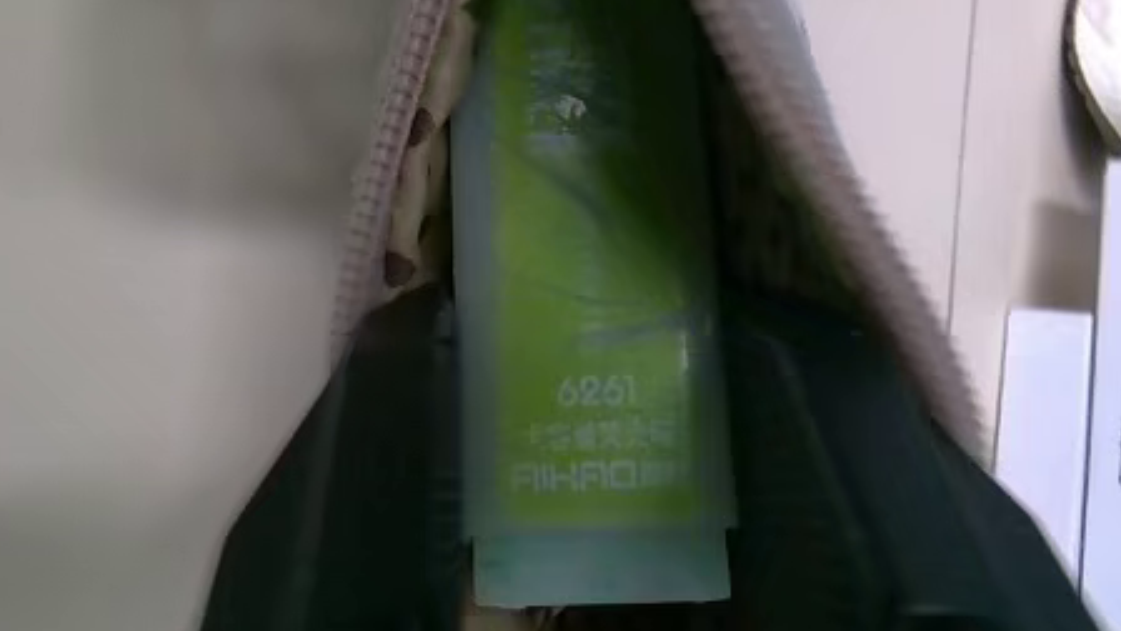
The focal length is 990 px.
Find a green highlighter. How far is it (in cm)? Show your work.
Location: (591, 309)
Edges: (453, 197), (708, 187)
Size in pixels = √((708 - 453)² + (197 - 187)²) = 255 px
True size ≈ 2.3 cm
Depth = focal length × true size / size in pixels = 990 × 2.3 / 255 = 8.9 cm
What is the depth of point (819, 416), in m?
0.070
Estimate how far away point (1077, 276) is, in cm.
36.8
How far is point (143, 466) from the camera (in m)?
0.121
